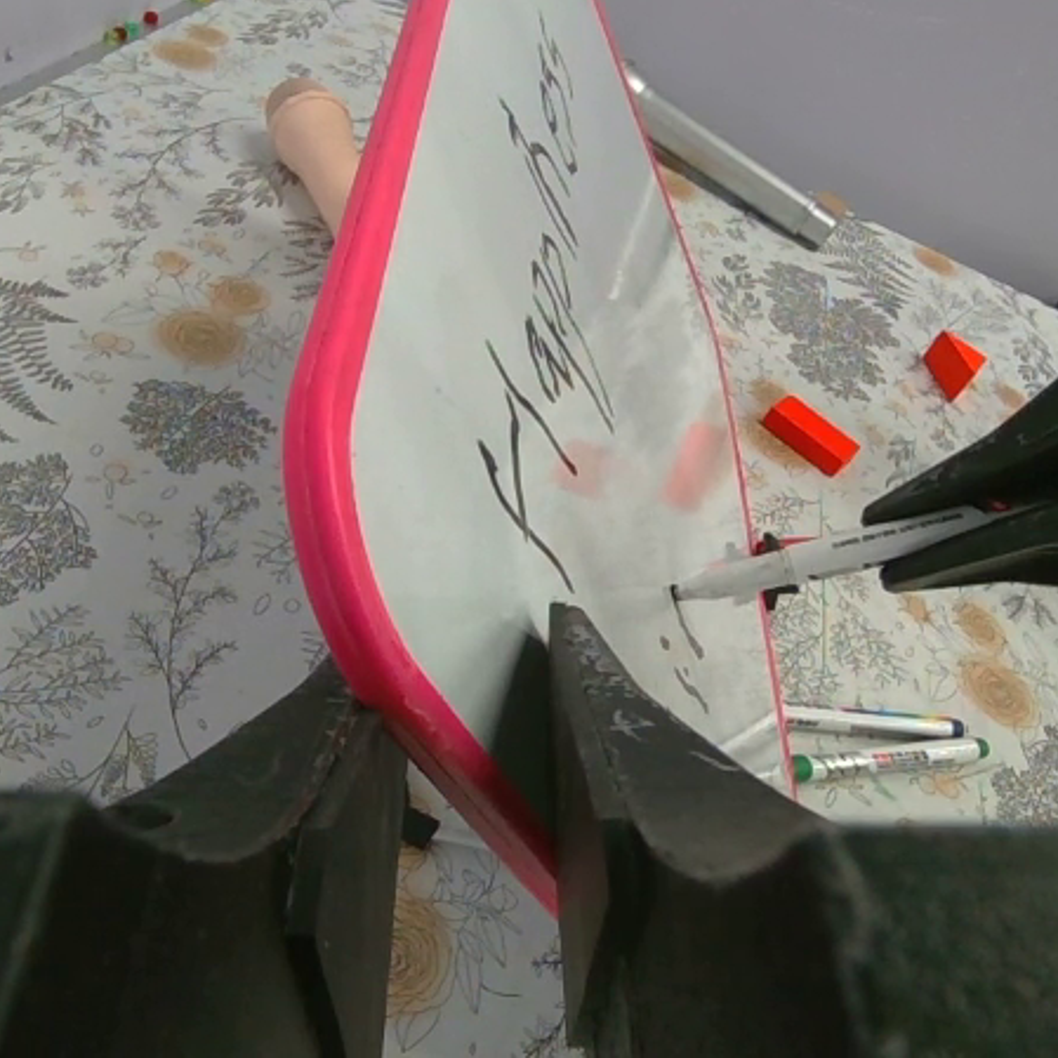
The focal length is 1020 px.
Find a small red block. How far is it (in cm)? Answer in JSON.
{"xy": [825, 446], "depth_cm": 55.9}
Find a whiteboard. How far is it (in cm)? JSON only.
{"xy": [507, 446], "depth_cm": 16.0}
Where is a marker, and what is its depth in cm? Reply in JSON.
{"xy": [936, 752], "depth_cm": 42.6}
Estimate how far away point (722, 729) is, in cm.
26.0
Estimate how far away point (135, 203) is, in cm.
52.8
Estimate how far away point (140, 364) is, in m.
0.445
